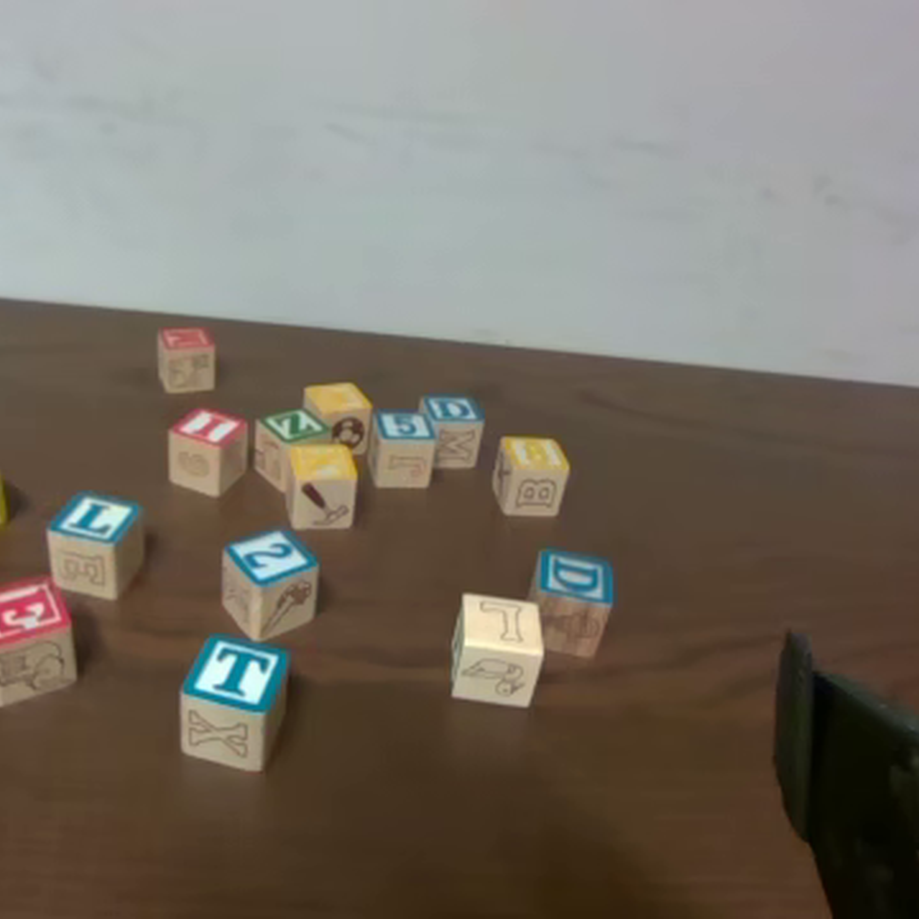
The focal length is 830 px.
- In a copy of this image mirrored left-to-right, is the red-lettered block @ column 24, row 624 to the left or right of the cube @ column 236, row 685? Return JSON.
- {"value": "right"}
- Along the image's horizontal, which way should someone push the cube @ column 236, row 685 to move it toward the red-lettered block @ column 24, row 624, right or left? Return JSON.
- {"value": "left"}
